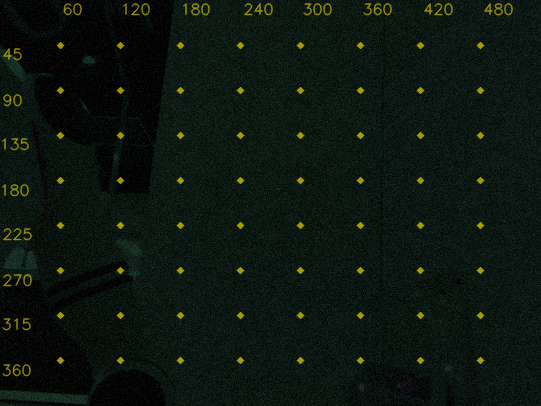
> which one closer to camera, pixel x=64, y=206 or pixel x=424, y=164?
pixel x=64, y=206
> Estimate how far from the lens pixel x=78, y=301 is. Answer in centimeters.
41.8
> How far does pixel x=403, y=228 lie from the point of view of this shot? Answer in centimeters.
77.9
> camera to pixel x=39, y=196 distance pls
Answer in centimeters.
39.7
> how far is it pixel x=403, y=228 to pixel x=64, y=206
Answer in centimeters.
51.0
